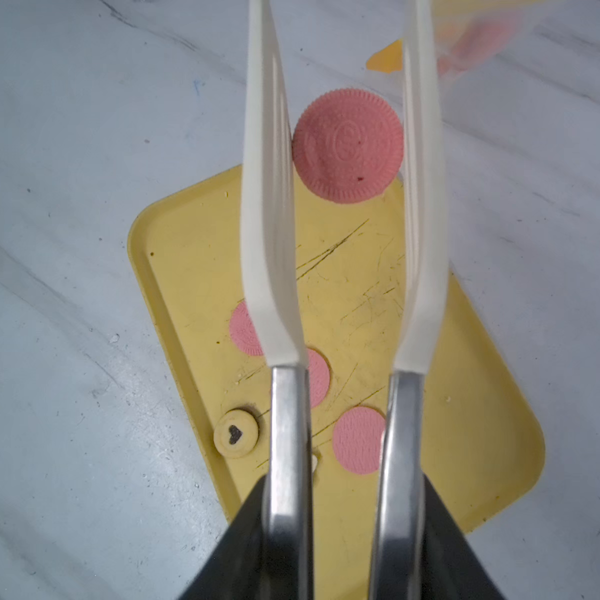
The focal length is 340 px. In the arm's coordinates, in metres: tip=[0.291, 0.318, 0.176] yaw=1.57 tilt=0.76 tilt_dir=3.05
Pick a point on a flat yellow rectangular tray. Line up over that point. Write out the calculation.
Flat yellow rectangular tray: at (474, 415)
Spot straight below the gripper: (345, 491)
Offset right in the picture ≈ 0.111 m
Offset up in the picture ≈ 0.016 m
Picture right, in the arm's axes = (cos(yaw), sin(yaw)) = (cos(1.57), sin(1.57)) = (0.001, 1.000)
Picture up, in the arm's axes = (-sin(yaw), cos(yaw)) = (-1.000, 0.001)
Move = offset right * picture right + offset up * picture up = 0.111 * (0.001, 1.000) + 0.016 * (-1.000, 0.001) = (-0.016, 0.111) m
New position = tip + move = (0.291, 0.318) + (-0.016, 0.111) = (0.275, 0.429) m
Length of the move = sqrt((-0.016)^2 + 0.111^2) = 0.112 m
Lined up before the move (within 0.02 m)? 0.112 >= 0.02, so no
